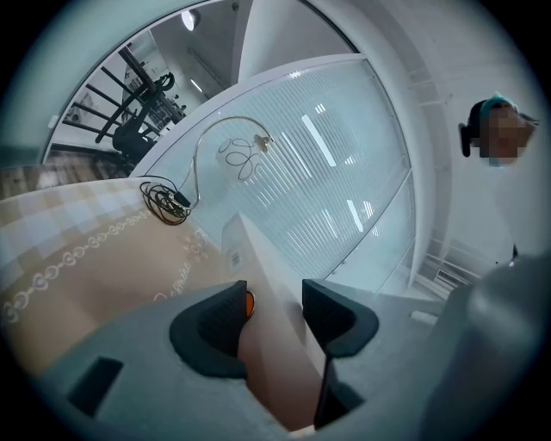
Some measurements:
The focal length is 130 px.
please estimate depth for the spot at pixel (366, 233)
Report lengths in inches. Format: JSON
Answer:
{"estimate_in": 33.9}
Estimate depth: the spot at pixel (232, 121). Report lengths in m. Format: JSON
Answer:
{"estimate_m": 0.428}
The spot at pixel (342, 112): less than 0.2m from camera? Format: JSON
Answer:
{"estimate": false}
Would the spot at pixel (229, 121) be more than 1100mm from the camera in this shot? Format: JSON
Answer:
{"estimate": false}
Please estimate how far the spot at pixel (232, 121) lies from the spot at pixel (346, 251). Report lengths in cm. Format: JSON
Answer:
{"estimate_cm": 99.4}
